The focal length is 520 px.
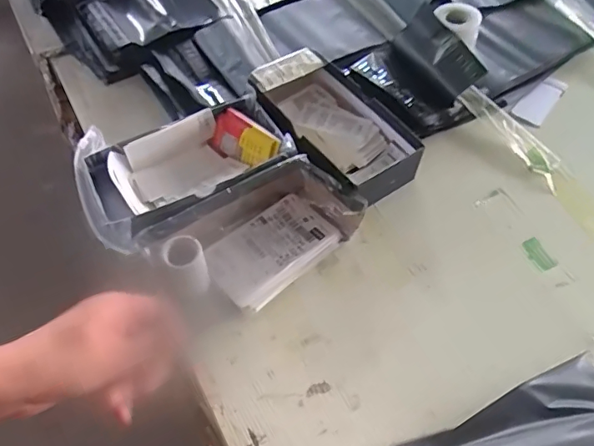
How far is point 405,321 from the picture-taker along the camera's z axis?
0.53m

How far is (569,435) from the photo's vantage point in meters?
0.42

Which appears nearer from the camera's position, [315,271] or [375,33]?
[315,271]

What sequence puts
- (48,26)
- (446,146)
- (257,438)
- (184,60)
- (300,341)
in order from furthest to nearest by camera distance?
(48,26) → (184,60) → (446,146) → (300,341) → (257,438)

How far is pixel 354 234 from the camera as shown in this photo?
58.6cm

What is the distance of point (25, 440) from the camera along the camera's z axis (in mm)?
868

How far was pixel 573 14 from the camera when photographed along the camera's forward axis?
802mm

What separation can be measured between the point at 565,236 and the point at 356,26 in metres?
0.43

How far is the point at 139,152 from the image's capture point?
611 mm

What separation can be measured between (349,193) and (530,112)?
1.057 feet

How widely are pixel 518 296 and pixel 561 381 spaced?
0.355 feet

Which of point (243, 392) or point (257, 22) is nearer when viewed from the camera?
point (243, 392)

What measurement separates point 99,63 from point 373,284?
524mm

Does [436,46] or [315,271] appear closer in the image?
[315,271]

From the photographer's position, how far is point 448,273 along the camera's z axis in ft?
1.86

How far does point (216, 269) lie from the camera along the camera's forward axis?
1.809 feet

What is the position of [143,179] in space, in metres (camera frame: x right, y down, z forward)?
(-0.187, -0.053, 0.625)

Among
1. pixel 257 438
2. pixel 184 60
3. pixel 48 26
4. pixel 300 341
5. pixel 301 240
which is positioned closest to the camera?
pixel 257 438

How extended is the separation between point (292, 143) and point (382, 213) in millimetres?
135

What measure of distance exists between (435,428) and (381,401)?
5.3cm

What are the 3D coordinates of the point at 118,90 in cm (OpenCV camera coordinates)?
(-26.2, -19.3, 75.3)

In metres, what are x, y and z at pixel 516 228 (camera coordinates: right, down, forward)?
(0.253, 0.006, 0.594)

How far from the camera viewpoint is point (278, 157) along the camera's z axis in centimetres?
57.6
